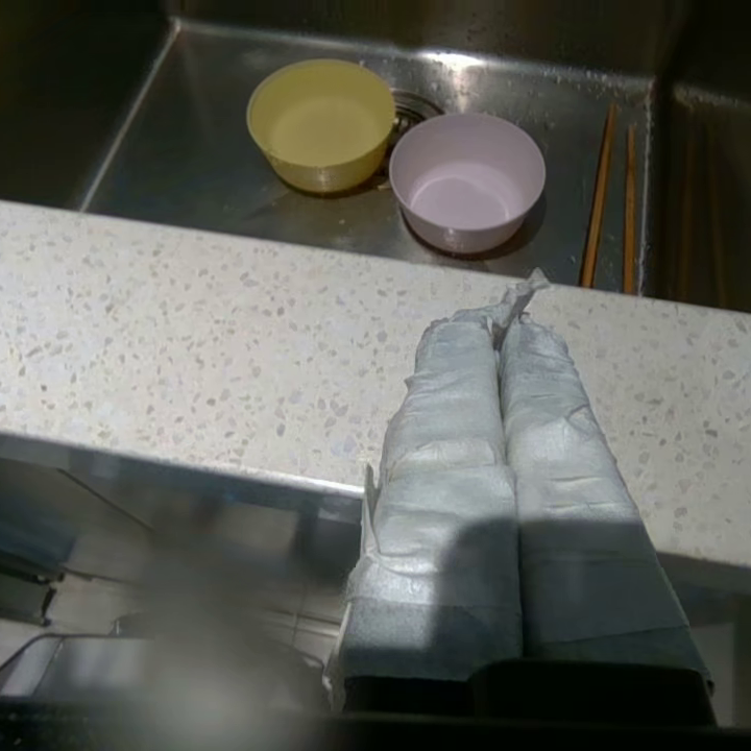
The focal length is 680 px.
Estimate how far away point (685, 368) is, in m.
0.25
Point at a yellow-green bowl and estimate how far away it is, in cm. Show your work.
Location: (321, 123)
Edge pixels: (287, 65), (367, 180)
Size in the image = sqrt((367 - 287)**2 + (180 - 65)**2) = 140 px
True size ~ 12.2 cm
Distance from the camera = focal length * true size / size in the image = 680 * 12.2 / 140 = 59.3 cm
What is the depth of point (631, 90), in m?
0.60
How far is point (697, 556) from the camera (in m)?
0.22
